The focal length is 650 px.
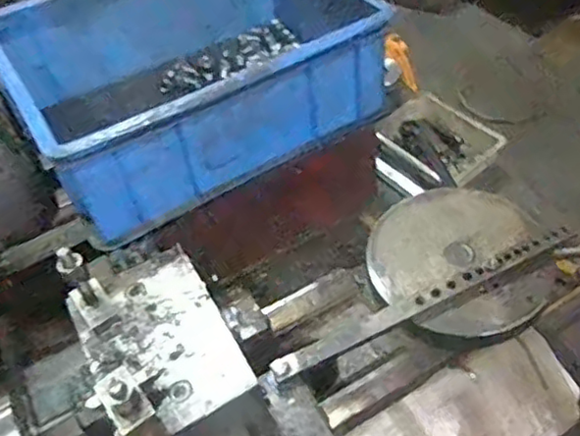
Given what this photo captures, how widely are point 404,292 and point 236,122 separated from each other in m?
0.253

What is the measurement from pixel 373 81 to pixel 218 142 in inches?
8.70

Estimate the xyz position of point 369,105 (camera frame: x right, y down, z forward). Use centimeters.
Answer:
(10.1, -14.3, 80.7)

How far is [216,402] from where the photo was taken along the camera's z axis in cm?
53.5

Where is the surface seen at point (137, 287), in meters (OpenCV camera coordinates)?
(-0.141, 0.064, 0.629)

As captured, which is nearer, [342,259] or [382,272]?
[382,272]

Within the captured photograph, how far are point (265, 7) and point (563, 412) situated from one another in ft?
2.237

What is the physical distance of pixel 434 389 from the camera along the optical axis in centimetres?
66.6

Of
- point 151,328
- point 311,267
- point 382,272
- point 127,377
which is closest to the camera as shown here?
point 127,377

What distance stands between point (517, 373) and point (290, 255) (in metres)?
0.328

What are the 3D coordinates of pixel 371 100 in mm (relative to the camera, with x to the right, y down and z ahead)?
(103, -149, 804)

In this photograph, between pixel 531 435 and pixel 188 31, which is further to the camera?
pixel 188 31

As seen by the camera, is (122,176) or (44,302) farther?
(44,302)

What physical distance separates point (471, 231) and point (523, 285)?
0.281 ft

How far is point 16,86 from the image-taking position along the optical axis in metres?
0.684

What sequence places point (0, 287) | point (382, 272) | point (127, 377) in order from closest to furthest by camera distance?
point (127, 377)
point (382, 272)
point (0, 287)

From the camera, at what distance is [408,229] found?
0.694 meters

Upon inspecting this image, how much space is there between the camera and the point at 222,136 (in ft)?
2.285

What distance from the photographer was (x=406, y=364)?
62.5 cm

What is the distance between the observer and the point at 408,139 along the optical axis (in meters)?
0.985

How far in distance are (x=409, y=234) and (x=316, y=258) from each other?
0.208 metres

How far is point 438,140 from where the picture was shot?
0.976 m

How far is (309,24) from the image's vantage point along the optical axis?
982mm
